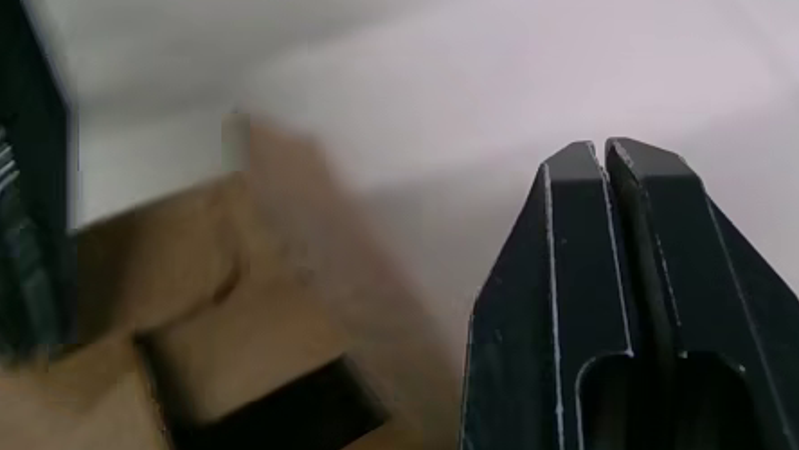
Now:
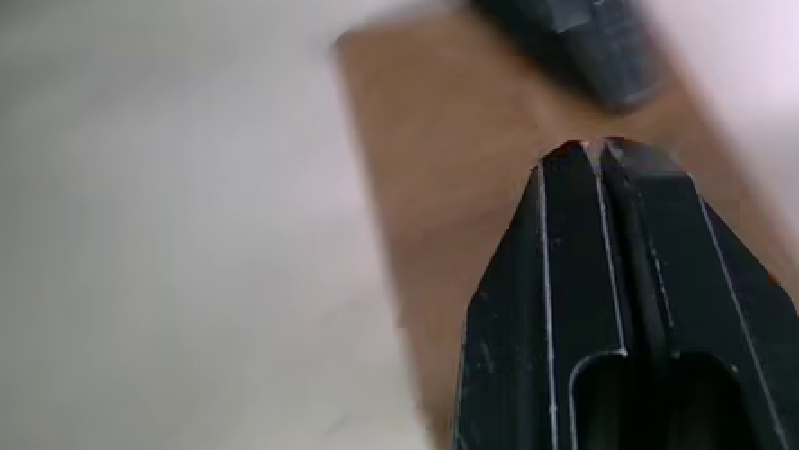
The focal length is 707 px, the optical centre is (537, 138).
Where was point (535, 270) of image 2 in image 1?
on the gripper
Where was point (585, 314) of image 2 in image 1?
on the gripper
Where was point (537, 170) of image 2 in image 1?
on the gripper
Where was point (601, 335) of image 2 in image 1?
on the gripper
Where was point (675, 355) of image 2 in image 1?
on the gripper
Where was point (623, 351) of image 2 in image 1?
on the gripper
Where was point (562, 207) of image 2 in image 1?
on the gripper
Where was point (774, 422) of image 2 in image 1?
on the gripper
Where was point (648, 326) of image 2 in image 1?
on the gripper
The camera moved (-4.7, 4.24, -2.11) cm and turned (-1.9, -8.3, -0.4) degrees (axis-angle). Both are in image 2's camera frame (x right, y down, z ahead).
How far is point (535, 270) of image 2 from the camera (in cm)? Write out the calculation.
In image 1: it moves with the camera, so can't triangulate
Depth by eye ≈ 6.8 cm
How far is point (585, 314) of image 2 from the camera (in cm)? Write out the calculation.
In image 1: it moves with the camera, so can't triangulate
Depth by eye ≈ 6.4 cm
